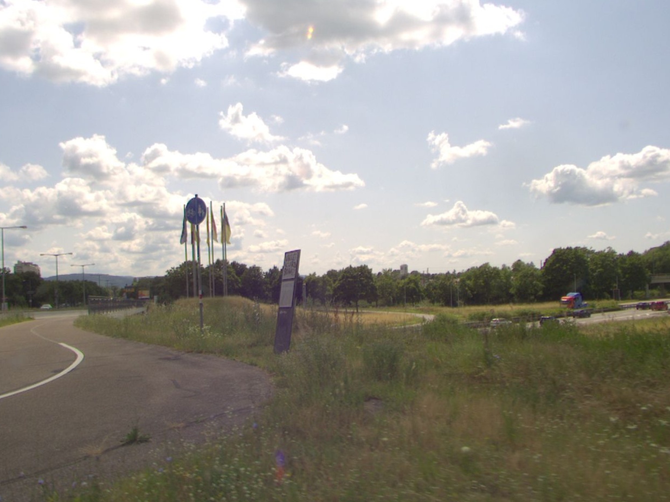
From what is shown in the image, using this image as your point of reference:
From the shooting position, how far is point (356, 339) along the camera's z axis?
1063 cm

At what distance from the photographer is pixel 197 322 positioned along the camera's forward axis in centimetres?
1533

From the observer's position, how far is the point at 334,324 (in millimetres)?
13573

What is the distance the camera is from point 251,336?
472 inches

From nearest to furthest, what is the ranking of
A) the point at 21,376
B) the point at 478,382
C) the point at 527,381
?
1. the point at 527,381
2. the point at 478,382
3. the point at 21,376

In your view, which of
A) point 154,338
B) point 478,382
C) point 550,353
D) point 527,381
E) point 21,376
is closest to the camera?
point 527,381

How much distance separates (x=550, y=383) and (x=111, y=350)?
9422 mm

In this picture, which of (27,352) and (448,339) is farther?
(27,352)

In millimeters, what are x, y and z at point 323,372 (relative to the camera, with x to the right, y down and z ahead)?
(-147, 1470, 6638)

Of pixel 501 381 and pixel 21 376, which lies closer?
pixel 501 381

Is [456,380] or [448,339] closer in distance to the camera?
[456,380]

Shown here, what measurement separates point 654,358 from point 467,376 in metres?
2.39

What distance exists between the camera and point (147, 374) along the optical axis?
8.41 m

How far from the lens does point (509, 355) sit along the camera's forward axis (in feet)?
24.3

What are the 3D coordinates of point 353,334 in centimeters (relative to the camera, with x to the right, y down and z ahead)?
(37, 172, 1138)

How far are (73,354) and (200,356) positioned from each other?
10.1 ft

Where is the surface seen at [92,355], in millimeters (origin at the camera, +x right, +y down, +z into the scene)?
(-5159, 2132, 10797)

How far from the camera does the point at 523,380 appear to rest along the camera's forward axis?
6.48 m

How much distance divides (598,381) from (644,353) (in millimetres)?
2169

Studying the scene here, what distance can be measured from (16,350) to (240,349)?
19.4 ft

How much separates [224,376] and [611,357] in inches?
218

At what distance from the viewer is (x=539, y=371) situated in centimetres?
623

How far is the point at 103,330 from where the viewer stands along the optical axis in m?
15.9
